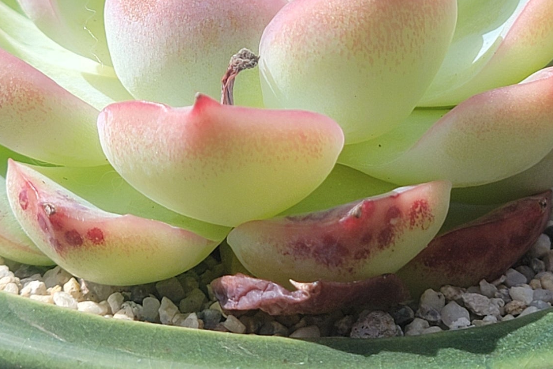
the reddish brown dried leaf located at (306, 294) estimated length: 3 centimetres
line length the gray pebble located at (376, 326) to the dried stem located at (234, 70): 5 centimetres
